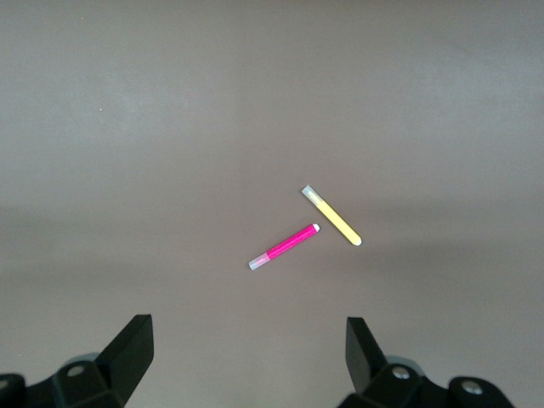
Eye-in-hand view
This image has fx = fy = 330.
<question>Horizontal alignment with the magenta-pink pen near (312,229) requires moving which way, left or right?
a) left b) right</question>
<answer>b) right</answer>
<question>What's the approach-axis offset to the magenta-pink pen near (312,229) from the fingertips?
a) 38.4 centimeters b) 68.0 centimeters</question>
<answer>a) 38.4 centimeters</answer>
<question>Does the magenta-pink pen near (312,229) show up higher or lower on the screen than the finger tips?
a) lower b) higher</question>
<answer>b) higher</answer>
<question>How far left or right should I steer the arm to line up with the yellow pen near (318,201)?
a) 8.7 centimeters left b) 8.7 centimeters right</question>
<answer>b) 8.7 centimeters right</answer>
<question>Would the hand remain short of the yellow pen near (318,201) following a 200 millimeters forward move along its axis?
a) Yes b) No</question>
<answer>a) Yes</answer>
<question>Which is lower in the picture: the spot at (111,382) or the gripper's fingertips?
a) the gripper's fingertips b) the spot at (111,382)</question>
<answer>b) the spot at (111,382)</answer>
